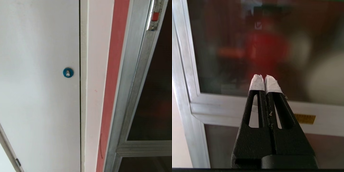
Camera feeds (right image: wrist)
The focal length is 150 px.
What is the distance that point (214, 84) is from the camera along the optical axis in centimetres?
40.7

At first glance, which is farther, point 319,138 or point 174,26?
point 319,138

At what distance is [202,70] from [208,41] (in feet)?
0.257

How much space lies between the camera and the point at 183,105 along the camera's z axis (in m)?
0.443

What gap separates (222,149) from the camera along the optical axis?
0.537 metres

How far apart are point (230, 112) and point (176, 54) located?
0.207 meters

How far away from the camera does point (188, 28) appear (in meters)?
0.332

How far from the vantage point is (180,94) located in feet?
1.389

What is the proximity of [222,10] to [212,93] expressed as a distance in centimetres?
21.2

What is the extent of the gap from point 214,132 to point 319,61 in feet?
1.227

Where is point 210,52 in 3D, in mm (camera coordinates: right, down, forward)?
(-114, -80, 364)

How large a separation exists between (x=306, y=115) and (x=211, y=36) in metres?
0.324

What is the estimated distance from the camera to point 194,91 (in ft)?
1.370

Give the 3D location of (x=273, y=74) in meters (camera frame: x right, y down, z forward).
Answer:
(0.039, -0.029, 0.389)

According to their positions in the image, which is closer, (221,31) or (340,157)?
(221,31)

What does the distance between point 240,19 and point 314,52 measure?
0.597 feet

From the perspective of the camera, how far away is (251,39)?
0.349 metres

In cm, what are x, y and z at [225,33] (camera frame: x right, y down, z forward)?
(-7.3, -11.8, 34.2)

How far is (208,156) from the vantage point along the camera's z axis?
55.8 cm

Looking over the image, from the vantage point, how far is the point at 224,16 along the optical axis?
0.324m
